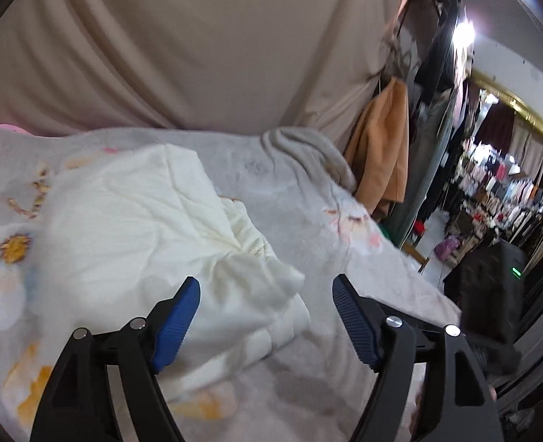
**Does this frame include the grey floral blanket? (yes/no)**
Yes.

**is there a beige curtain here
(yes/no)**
Yes.

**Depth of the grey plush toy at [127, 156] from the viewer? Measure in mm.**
Can't see any grey plush toy.

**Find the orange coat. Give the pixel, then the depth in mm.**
[384, 146], 717 mm

